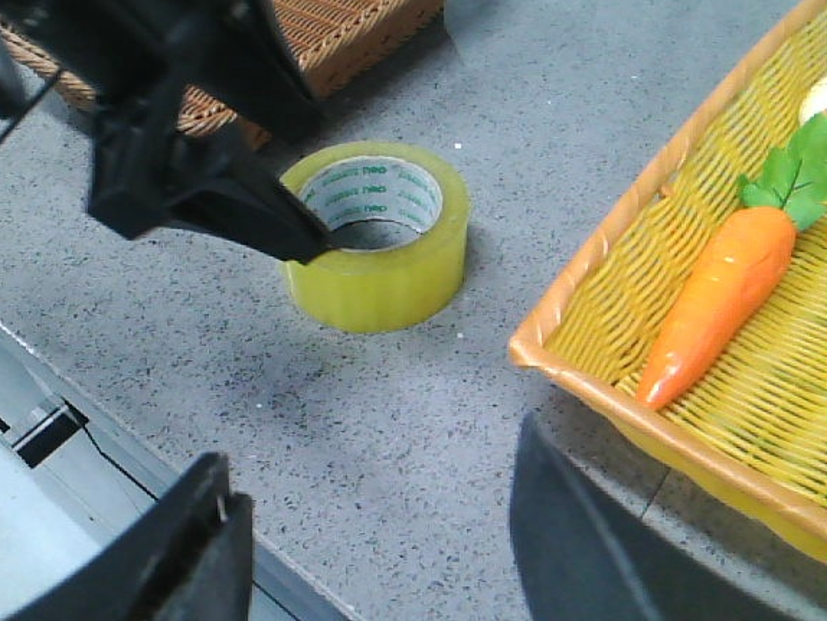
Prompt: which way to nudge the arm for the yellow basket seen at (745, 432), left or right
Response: Right, I think.

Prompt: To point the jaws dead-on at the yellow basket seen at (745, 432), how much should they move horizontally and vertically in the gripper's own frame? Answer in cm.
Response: In the end effector's frame, pointing the fingers straight at the yellow basket seen at (745, 432) calls for a shift of 17.2 centimetres right and 9.9 centimetres down.

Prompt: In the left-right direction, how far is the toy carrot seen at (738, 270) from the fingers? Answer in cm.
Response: Something like 18.0 centimetres right.

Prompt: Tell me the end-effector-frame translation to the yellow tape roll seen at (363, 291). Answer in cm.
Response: You'd move 0.4 centimetres left, 5.2 centimetres down and 24.8 centimetres forward.

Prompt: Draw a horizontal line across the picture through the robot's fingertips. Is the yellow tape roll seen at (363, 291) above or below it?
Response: The yellow tape roll seen at (363, 291) appears above the robot's fingertips in the picture.

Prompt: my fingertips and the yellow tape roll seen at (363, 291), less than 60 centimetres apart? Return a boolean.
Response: true

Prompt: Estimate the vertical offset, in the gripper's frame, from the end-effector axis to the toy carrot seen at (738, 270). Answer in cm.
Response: The TCP, moving up or down in the gripper's own frame to center on the toy carrot seen at (738, 270), needs to go 3.6 centimetres down.

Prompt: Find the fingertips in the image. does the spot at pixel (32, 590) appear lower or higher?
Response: The spot at pixel (32, 590) is lower in the image.

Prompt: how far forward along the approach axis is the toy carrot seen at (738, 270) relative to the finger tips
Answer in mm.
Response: About 237 millimetres.

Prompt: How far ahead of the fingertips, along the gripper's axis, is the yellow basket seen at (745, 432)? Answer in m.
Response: Estimated 0.190 metres.

